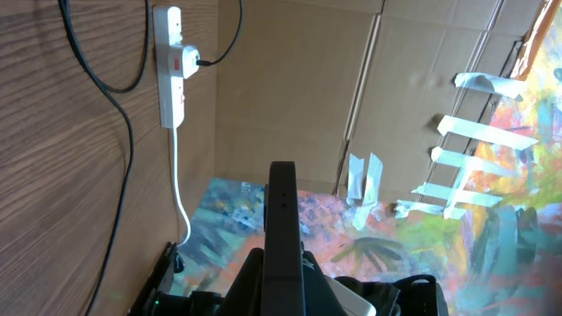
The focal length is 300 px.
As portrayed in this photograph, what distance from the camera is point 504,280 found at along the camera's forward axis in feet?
4.041

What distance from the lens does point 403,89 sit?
90.5 cm

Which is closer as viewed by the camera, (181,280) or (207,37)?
(207,37)

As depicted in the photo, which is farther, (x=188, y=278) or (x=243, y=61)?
(x=188, y=278)

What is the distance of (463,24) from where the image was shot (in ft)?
2.677

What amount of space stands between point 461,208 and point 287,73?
0.806 m

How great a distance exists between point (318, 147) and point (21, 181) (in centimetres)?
82.0

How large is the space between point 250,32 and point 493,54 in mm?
706

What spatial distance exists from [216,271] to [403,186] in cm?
84.6

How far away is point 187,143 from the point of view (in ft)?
2.358

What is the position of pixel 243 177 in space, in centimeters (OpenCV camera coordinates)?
(-13.2, 6.8, 106.9)

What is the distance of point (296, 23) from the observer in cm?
84.1

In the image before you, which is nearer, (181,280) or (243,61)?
(243,61)

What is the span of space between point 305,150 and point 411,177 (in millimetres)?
386

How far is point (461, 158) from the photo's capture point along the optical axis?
3.263 feet

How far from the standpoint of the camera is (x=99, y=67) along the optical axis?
0.358 meters

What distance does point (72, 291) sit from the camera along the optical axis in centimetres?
36.3

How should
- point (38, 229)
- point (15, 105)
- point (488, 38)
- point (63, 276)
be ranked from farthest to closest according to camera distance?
point (488, 38), point (63, 276), point (38, 229), point (15, 105)

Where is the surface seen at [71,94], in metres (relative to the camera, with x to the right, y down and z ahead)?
(-0.221, -0.067, 0.316)

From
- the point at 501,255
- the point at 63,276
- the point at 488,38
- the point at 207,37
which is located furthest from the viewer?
the point at 501,255

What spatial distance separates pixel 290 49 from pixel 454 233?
3.047ft

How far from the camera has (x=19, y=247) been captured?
0.280 m

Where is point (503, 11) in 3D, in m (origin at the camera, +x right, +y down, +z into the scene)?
(0.607, -0.400, 0.796)
